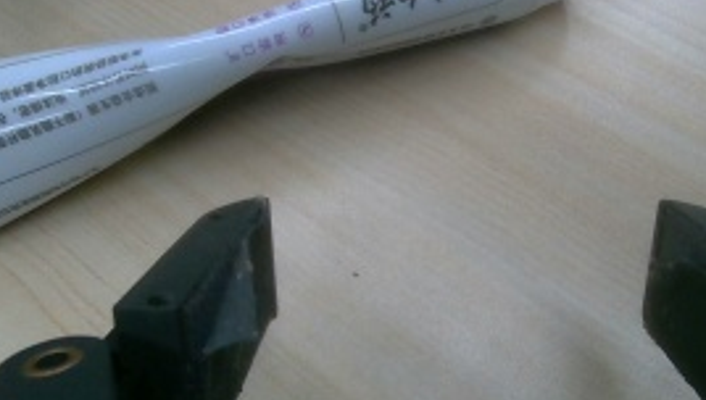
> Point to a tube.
193,64
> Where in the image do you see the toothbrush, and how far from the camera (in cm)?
This photo doesn't show any toothbrush.
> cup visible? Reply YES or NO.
NO
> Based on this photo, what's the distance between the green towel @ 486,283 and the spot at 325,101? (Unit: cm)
I can't tell, because I don't see any green towel.
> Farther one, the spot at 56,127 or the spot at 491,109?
the spot at 491,109
